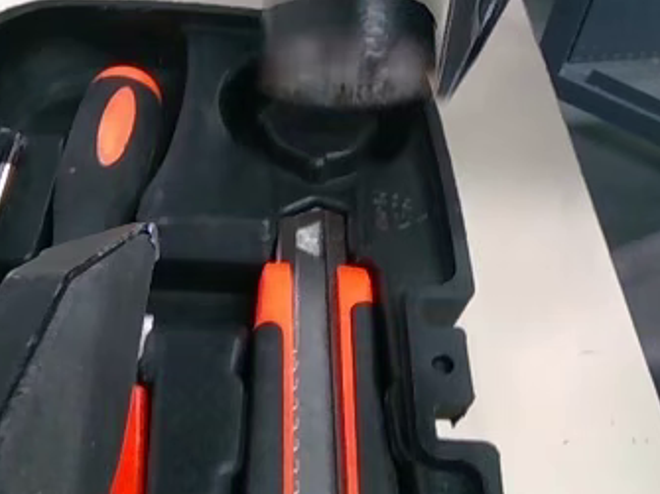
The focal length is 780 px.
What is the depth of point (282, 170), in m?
0.216
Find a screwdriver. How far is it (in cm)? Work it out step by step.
Pixel: (113, 138)
Edges: (65, 145), (149, 173)
Size in pixels = √((149 − 65)² + (173 − 145)²) = 89 px
Physical size ≈ 2.4 cm
Distance from the camera = focal length × physical size / size in pixels = 780 × 2.4 / 89 = 21.0 cm
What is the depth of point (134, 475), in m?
0.159
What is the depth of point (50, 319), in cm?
7.1
